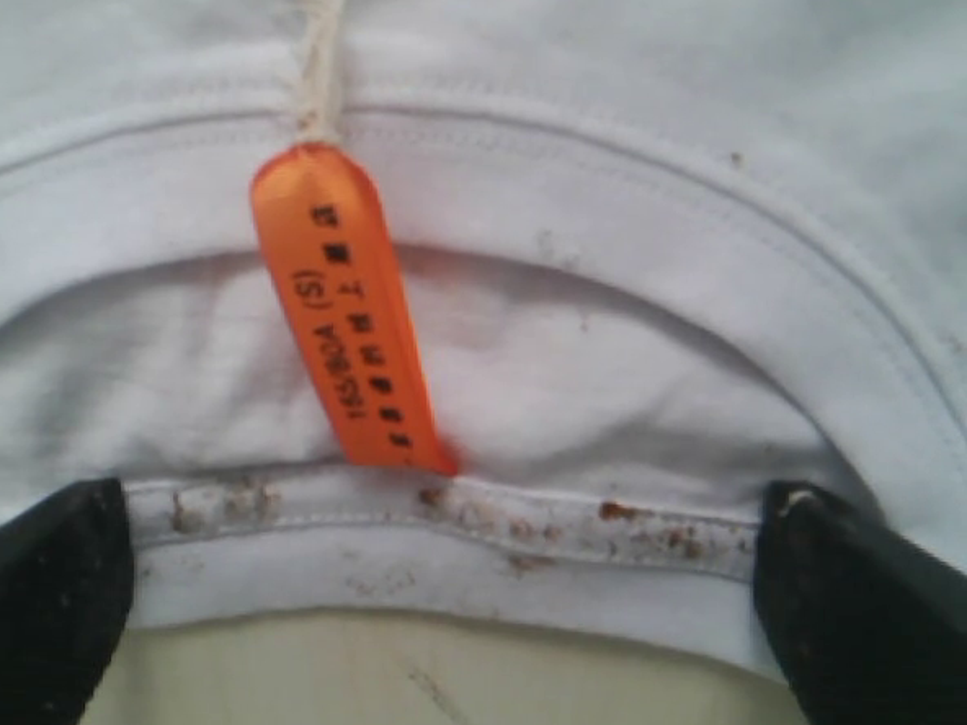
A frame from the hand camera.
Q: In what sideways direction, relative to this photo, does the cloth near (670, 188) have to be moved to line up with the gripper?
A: left
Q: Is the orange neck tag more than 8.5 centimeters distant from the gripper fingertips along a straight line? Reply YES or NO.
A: NO
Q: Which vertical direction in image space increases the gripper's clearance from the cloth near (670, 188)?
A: down
